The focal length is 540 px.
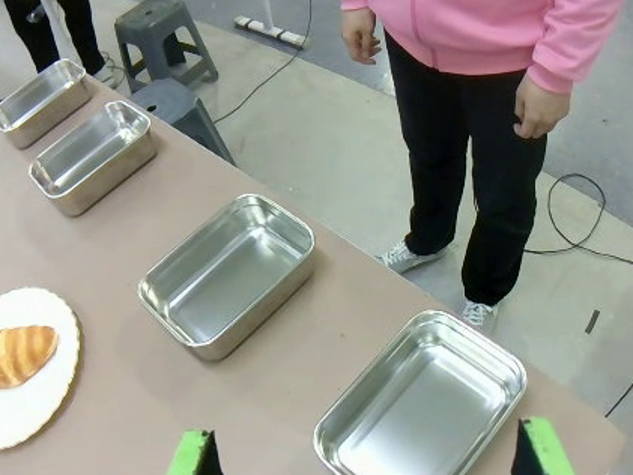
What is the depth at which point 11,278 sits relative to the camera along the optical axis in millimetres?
688

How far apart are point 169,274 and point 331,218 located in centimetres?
129.3

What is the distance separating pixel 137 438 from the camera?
524 mm

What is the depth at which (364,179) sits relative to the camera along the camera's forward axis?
1.962m

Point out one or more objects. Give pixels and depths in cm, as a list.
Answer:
- bread [9,355]: 56.0 cm
- container [424,412]: 49.9 cm

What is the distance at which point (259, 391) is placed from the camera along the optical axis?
1.771 feet

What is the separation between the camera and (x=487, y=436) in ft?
1.419

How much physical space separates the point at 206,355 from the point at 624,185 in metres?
1.754

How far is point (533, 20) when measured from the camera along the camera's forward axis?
0.736 metres

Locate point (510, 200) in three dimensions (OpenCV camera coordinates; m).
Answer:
(0.420, -0.085, 1.130)

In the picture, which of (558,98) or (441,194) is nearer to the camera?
(558,98)

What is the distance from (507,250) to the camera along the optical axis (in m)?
1.283

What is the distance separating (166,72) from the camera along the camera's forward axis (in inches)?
89.54

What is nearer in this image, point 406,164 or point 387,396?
point 387,396

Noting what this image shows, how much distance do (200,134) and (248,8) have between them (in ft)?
5.141

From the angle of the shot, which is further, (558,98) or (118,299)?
(558,98)

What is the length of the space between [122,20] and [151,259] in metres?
1.916

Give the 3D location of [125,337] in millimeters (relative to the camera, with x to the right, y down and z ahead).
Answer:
(-225, 114, 603)
